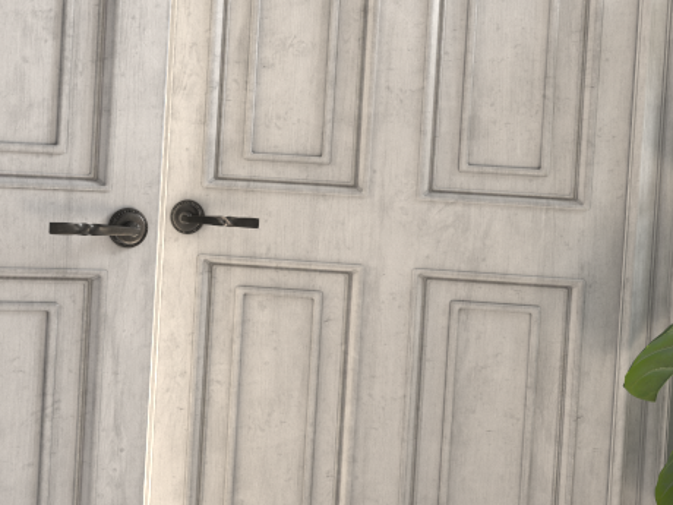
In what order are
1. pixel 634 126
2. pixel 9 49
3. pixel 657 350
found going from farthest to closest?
pixel 634 126, pixel 657 350, pixel 9 49

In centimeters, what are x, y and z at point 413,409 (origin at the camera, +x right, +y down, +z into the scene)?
(17, 36, 303)

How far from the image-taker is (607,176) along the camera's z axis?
2972 millimetres

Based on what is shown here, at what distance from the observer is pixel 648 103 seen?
116 inches

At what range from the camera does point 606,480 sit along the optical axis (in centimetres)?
303

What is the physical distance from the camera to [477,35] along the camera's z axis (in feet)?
9.73

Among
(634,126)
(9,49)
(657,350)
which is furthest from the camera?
(634,126)

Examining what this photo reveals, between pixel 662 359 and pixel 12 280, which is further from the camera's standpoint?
pixel 662 359

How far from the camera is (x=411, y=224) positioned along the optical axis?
2983 millimetres

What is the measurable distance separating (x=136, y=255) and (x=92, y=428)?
1.15 feet

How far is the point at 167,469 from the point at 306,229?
647 millimetres

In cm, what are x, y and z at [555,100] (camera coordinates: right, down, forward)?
(49, -34, 298)

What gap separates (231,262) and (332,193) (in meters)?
0.28

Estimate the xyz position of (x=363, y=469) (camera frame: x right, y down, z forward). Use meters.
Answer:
(0.06, 0.49, 3.03)

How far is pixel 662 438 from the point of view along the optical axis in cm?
301

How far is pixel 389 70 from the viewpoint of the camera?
9.69 ft

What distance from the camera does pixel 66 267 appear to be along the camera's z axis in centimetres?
251

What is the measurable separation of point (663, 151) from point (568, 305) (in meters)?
0.40

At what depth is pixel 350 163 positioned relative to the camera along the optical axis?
118 inches

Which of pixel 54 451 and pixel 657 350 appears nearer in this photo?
pixel 54 451

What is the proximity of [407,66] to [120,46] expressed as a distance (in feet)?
2.41

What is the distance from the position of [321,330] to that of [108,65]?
856mm

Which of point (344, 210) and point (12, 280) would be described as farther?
point (344, 210)
